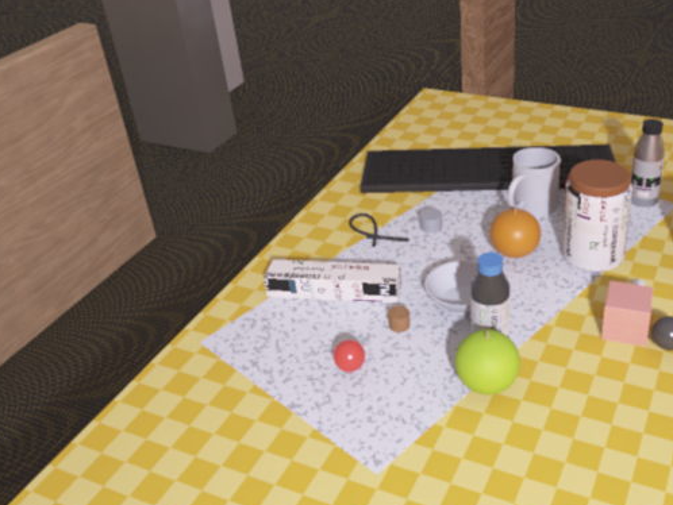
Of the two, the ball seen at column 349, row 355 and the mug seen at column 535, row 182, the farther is the mug.
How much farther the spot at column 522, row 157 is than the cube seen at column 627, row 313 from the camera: 0.28 metres.
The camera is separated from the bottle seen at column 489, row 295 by 0.92 metres.
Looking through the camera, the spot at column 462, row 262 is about 1.08 metres away.
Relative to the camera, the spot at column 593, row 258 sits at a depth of 1.06 metres.
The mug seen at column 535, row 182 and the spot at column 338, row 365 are 0.44 metres apart.
